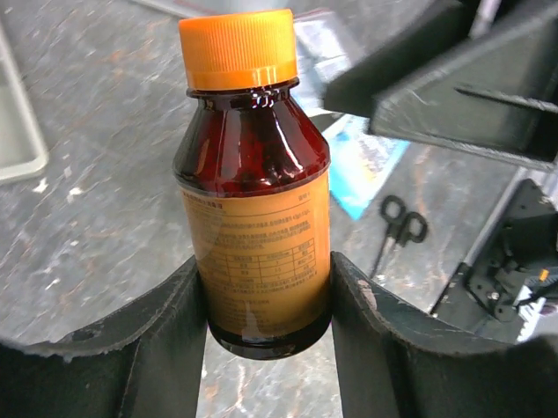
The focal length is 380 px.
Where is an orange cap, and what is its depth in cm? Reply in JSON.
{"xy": [238, 46], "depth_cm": 8.2}
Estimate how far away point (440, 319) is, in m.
0.42
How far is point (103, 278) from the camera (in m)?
0.30
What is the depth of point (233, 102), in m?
0.09
